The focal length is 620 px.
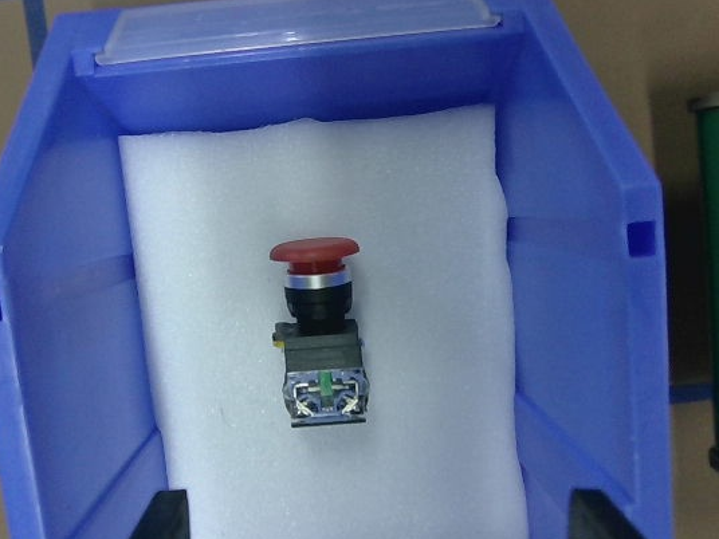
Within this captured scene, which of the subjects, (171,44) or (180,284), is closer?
(171,44)

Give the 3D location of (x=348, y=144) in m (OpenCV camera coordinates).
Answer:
(-0.005, -0.057, 0.283)

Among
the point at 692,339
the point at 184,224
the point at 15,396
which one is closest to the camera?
the point at 15,396

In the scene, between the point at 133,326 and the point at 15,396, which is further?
the point at 133,326

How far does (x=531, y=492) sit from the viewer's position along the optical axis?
0.959 feet

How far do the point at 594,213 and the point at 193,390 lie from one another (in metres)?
0.192

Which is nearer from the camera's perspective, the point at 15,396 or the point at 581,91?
the point at 15,396

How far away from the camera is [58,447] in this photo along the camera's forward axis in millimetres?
199

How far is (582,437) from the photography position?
0.229m

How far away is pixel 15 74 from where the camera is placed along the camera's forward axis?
30.1 cm

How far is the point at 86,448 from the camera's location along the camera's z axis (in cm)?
21.8

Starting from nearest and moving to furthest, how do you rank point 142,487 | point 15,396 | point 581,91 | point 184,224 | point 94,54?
point 15,396 < point 581,91 < point 94,54 < point 142,487 < point 184,224

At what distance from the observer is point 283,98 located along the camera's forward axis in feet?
0.879

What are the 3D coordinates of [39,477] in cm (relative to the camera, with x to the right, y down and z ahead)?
(-9.8, 6.4, 18.5)

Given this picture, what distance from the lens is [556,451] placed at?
25.2 cm

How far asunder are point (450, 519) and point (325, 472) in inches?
2.56

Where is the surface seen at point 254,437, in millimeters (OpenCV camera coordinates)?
(-50, 80, 294)

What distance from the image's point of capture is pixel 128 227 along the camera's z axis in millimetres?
279

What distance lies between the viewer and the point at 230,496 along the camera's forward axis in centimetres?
29.6

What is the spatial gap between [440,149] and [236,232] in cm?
10.0

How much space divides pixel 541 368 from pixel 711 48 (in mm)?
189

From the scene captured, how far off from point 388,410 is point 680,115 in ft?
0.683

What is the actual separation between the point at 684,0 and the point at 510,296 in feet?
0.570
